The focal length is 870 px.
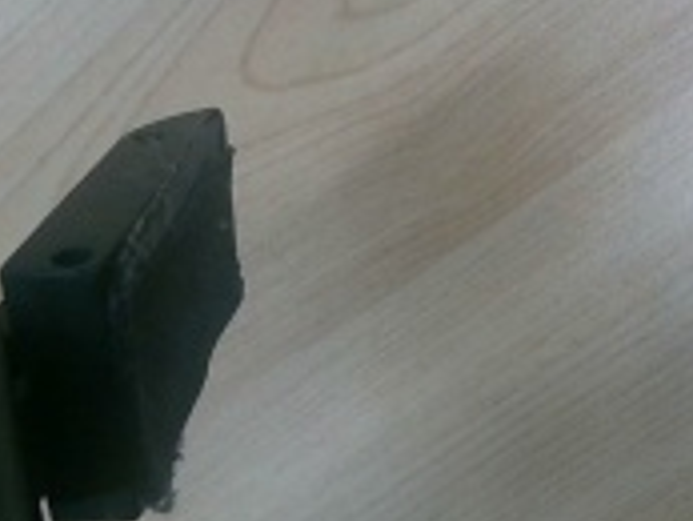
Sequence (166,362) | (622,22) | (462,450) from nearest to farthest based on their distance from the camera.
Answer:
(166,362), (622,22), (462,450)

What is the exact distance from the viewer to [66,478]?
8.3 centimetres

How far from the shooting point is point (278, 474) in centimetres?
17.4

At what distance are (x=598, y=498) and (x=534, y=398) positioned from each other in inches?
0.95

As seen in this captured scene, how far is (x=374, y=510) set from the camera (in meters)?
0.174

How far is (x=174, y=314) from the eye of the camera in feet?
0.297

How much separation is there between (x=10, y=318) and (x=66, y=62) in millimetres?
95

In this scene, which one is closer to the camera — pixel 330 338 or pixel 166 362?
pixel 166 362

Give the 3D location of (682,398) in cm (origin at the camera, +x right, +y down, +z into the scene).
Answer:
(6.4, 2.6, 16.3)

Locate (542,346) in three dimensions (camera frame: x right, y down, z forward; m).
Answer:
(0.037, 0.016, 0.163)

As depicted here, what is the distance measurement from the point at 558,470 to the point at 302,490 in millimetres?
50

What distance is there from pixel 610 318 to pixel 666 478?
34 mm

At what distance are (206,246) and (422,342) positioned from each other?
0.238ft

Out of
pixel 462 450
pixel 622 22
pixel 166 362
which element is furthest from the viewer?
pixel 462 450

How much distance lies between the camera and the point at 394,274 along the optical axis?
0.534 ft

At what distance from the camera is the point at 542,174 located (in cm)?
15.6

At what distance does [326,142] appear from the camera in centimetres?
15.8

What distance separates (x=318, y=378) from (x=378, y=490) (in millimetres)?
25

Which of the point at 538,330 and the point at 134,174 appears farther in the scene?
the point at 538,330

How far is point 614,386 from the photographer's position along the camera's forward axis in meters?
0.164

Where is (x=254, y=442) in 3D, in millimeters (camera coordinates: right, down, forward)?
(-17, 35, 173)

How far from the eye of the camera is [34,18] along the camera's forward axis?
6.26 inches
